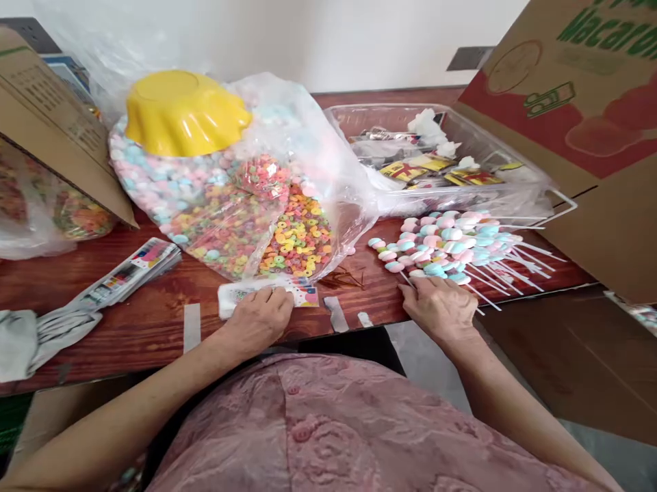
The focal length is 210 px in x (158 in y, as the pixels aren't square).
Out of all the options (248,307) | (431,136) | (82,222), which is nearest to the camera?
(248,307)

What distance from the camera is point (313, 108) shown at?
18.41 inches

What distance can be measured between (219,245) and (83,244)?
296mm

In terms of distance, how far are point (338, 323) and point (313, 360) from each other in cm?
7.7

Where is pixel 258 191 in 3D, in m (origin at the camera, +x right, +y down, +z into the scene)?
(-0.128, -0.131, 0.379)

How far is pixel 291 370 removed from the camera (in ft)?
0.882

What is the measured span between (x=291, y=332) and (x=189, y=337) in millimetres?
158

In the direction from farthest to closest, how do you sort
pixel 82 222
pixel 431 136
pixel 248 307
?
pixel 431 136
pixel 82 222
pixel 248 307

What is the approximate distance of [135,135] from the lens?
0.367m

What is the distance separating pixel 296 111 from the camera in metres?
0.457

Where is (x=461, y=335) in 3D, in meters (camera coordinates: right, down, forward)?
(0.173, 0.157, 0.312)

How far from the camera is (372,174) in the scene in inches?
20.96

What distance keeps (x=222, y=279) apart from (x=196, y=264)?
6.6 centimetres

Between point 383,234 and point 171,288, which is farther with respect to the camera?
point 383,234

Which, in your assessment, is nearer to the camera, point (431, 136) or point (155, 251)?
point (155, 251)

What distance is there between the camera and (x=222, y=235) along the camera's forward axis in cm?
38.4

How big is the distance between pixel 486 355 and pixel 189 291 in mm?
452

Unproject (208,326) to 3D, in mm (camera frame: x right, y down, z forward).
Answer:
(-191, 170, 314)

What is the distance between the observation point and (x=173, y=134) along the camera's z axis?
353 millimetres

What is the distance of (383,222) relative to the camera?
1.650 feet

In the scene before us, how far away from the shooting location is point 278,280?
1.221ft

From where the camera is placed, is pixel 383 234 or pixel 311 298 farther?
pixel 383 234

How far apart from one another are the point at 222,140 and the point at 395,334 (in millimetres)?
1070
